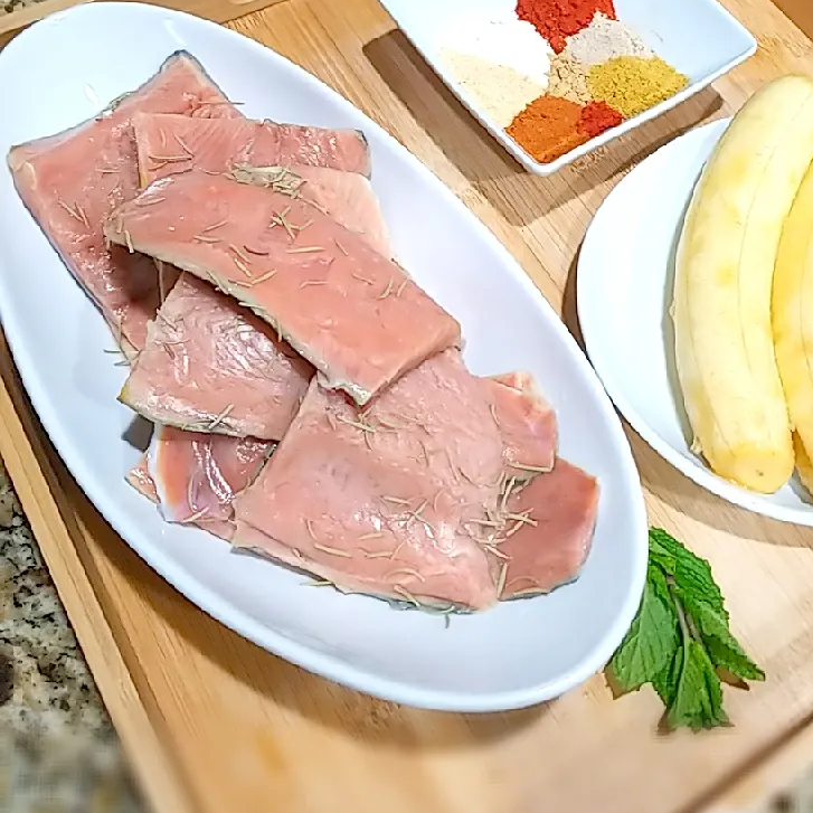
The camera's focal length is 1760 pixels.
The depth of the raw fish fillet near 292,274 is 26.3 in.
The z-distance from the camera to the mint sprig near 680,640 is 25.8 in.
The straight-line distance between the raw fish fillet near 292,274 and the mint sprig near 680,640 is 7.9 in.
